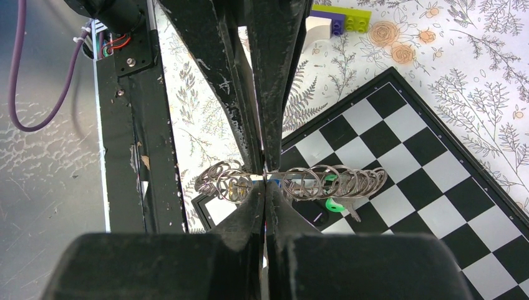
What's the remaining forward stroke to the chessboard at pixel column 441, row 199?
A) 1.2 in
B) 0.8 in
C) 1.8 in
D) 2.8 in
D
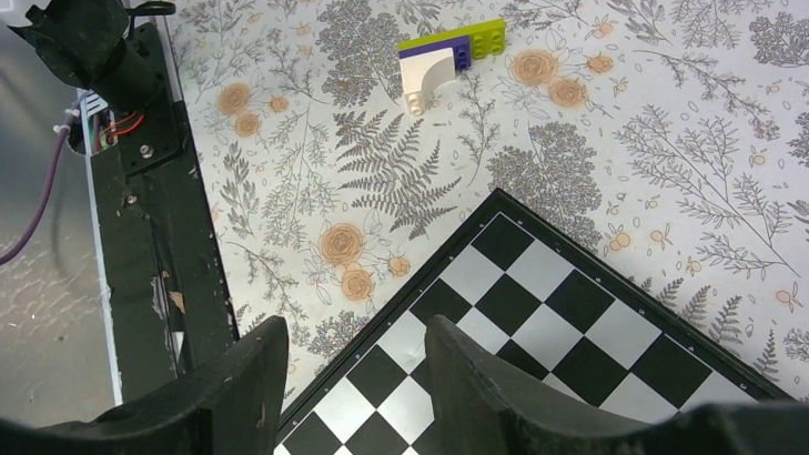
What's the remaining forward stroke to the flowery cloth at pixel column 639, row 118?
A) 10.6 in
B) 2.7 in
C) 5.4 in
A
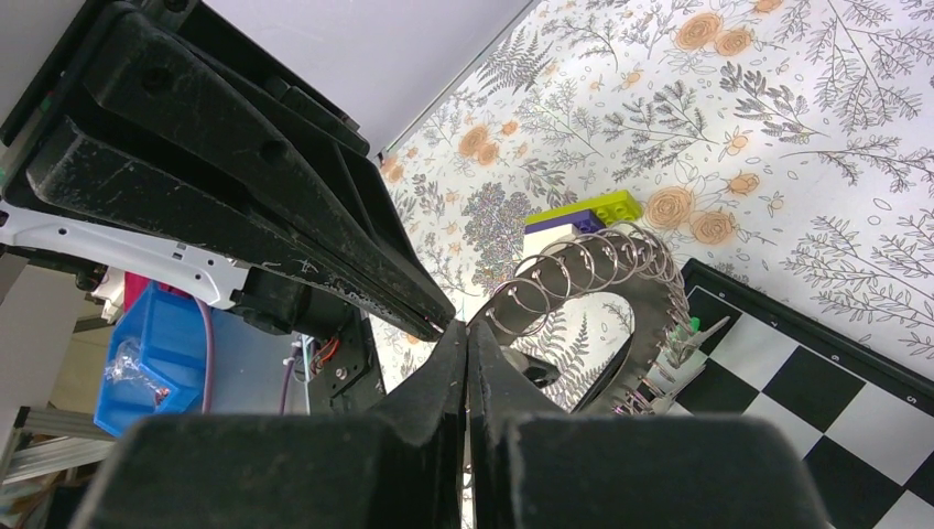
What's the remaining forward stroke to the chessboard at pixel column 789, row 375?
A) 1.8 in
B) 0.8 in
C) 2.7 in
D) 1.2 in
A
